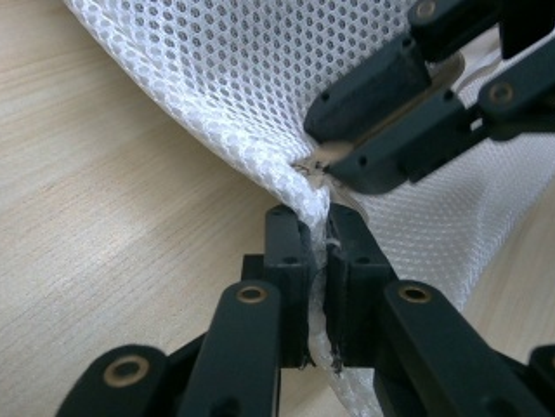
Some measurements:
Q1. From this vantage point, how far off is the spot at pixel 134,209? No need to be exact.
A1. Roughly 14 cm.

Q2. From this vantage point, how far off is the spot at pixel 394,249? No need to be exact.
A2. Roughly 16 cm.

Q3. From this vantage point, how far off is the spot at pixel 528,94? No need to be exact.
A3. Roughly 9 cm.

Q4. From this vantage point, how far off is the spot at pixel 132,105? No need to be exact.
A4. Roughly 15 cm.

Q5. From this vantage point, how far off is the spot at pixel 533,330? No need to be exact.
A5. Roughly 17 cm.

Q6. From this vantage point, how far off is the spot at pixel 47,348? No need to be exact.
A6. Roughly 11 cm.

